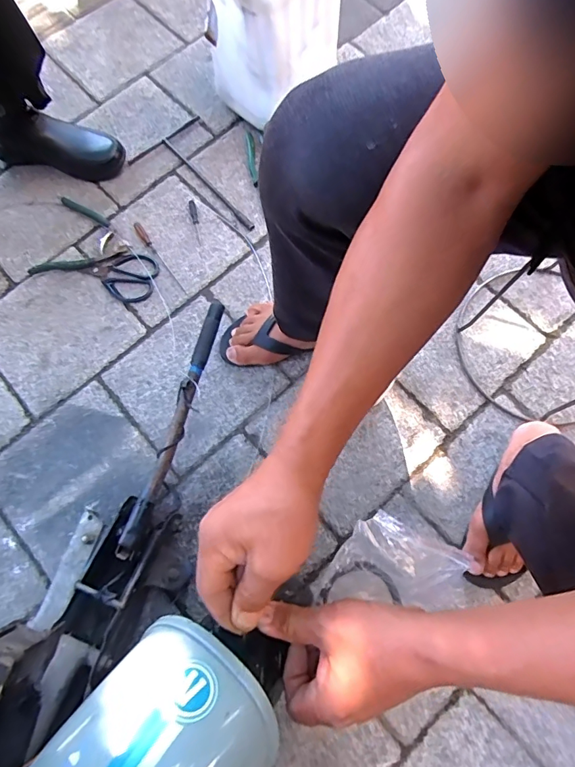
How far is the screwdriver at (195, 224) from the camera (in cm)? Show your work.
Opposite edges: (190, 199), (201, 244)
True size across the line of sight ≈ 9.0 cm
Size in the image = √((201 - 190)² + (244 - 199)²) = 46 px
Focal length ≈ 450 px
Depth = focal length × true size / size in the image = 450 × 9.0 / 46 = 88.0 cm
